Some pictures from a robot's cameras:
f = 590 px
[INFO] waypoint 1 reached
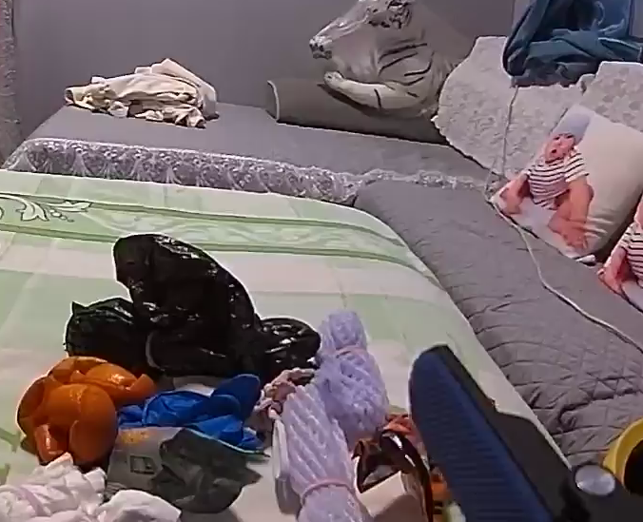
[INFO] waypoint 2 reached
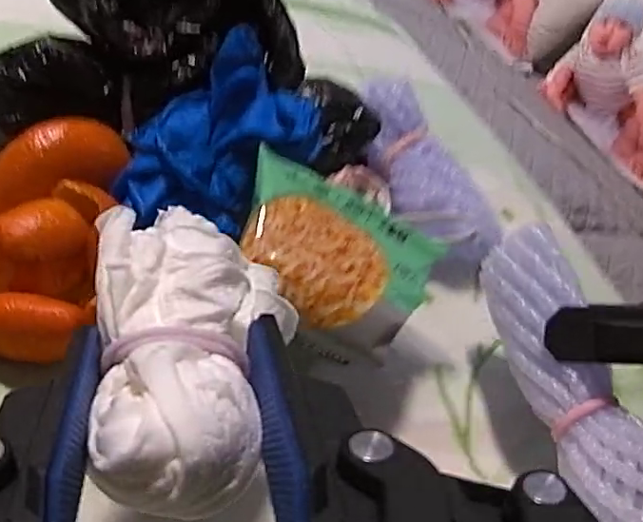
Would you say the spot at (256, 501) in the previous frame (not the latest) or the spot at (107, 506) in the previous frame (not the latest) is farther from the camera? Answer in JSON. {"estimate": "spot at (256, 501) in the previous frame (not the latest)"}
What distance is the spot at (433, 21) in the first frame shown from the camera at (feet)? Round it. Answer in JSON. {"estimate_ft": 8}
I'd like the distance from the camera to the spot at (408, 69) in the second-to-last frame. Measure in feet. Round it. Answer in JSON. {"estimate_ft": 7}
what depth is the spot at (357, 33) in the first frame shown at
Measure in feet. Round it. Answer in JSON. {"estimate_ft": 7}
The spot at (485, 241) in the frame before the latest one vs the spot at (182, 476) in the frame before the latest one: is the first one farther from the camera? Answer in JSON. {"estimate": true}
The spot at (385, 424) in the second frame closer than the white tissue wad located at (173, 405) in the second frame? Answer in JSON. {"estimate": false}
